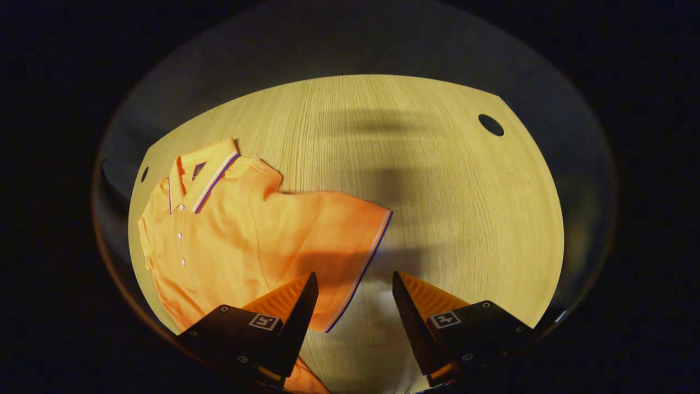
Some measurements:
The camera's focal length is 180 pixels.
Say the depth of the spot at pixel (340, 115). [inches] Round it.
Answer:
7
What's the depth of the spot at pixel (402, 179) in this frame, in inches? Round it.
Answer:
6
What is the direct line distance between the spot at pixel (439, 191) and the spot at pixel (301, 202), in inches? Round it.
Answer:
5
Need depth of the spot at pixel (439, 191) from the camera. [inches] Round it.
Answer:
6
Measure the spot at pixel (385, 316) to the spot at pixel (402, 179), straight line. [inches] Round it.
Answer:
6
